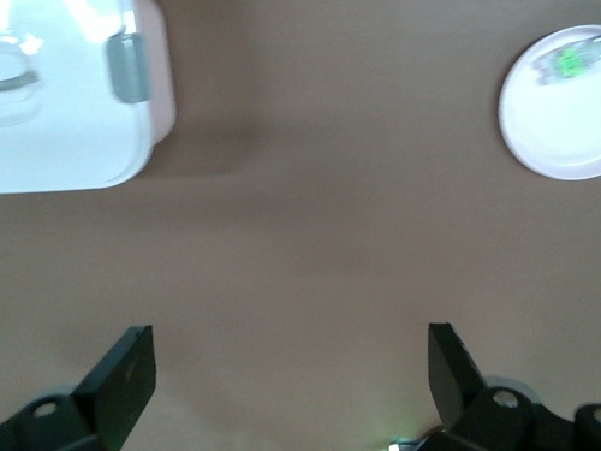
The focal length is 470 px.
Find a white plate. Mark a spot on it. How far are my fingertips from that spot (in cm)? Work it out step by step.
Where the fingertips would meet: at (291, 333), depth ≈ 16.4 cm
White plate: at (575, 129), depth ≈ 57.2 cm
Ahead = object depth − fingertip depth = 57.2 − 16.4 = 40.8 cm
Right of the fingertips ≈ 32.3 cm
Down from the fingertips ≈ -10.3 cm
Distance = √(ahead² + right² + down²) = √(40.8² + 32.3² + (-10.3)²) = 53.0 cm
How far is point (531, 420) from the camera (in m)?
0.098
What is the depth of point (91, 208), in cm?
66.0
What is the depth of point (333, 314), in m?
0.662
